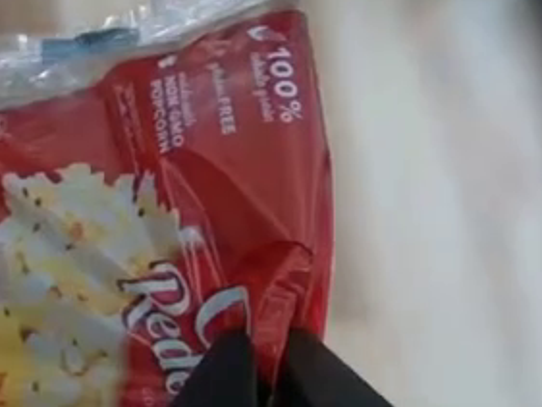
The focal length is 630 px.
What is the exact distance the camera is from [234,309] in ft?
0.376

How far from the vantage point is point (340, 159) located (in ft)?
0.915

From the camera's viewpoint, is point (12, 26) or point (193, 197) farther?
point (12, 26)

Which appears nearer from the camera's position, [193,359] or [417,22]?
[193,359]

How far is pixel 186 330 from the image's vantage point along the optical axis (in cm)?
11.7

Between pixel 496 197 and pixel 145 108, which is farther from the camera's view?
pixel 496 197

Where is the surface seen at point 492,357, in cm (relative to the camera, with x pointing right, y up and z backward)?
(9.6, -6.8, -28.4)

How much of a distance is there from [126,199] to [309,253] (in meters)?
0.041

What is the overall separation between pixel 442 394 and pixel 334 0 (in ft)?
0.629

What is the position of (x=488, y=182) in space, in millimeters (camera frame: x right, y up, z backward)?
(109, 10, -337)

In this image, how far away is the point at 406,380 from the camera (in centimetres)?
25.0

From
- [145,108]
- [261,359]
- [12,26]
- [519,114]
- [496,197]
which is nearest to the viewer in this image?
[261,359]

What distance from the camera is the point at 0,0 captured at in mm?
213

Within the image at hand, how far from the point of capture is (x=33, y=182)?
13.4 cm

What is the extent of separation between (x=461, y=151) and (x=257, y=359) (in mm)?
261

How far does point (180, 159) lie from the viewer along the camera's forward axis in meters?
0.131

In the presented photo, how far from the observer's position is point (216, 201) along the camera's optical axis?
126 millimetres

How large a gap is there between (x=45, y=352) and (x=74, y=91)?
0.060 metres

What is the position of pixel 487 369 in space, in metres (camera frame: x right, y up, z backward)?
(0.092, -0.072, -0.280)

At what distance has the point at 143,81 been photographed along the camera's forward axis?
141 millimetres

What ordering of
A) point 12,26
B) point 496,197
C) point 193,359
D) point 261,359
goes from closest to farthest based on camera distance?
point 261,359
point 193,359
point 12,26
point 496,197

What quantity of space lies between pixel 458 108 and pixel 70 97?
252 millimetres

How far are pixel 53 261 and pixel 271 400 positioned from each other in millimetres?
61
